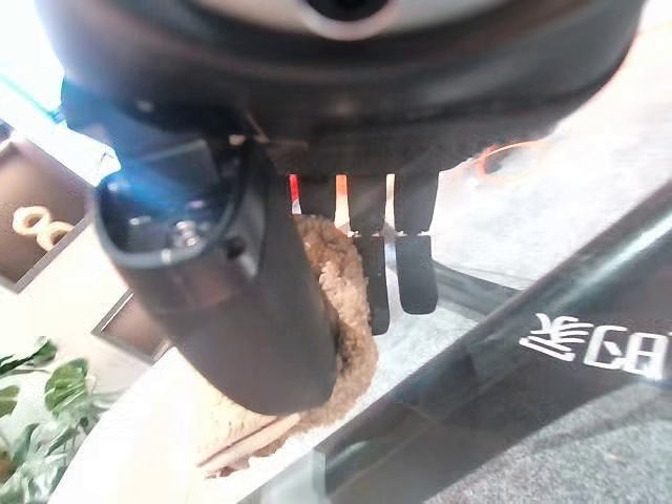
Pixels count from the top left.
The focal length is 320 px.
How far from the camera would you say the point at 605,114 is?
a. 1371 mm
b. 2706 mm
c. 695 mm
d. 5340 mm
c

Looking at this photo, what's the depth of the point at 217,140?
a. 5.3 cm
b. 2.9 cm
a

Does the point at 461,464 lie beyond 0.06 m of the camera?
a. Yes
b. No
a

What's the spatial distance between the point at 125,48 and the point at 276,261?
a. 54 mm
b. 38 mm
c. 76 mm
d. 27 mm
b

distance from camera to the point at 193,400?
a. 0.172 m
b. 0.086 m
b

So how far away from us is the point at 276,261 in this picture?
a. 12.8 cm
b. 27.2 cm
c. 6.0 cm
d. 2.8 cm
c

